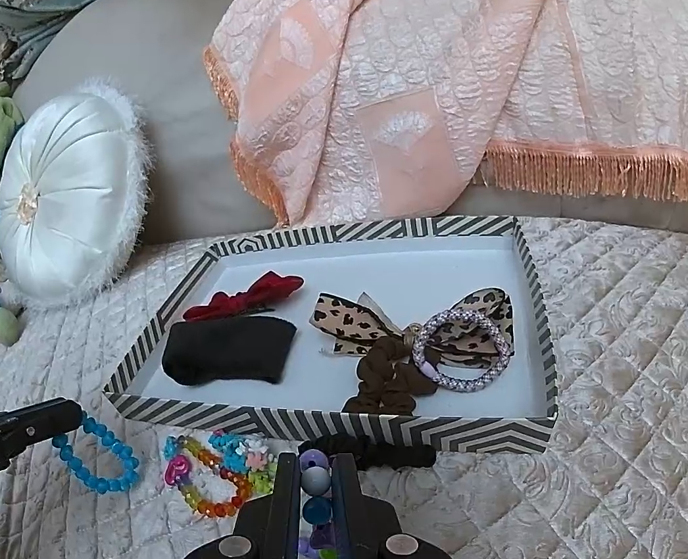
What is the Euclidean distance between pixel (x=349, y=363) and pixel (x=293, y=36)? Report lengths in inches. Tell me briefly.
Around 15.2 inches, point to point.
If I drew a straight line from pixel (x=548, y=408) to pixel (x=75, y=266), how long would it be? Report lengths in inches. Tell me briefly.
Straight line: 23.5 inches.
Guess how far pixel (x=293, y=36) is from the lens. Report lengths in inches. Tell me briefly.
I'd say 16.7 inches.
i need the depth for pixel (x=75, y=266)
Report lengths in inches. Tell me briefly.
It's 19.8 inches away.
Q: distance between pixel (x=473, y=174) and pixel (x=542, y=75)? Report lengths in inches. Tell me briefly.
About 5.4 inches.
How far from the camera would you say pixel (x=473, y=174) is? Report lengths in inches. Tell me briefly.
Pixel (x=473, y=174) sits about 16.3 inches away.
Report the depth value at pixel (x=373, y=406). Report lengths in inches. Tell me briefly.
Around 9.4 inches.
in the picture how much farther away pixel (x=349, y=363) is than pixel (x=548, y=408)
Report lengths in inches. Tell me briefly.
3.7 inches more distance.
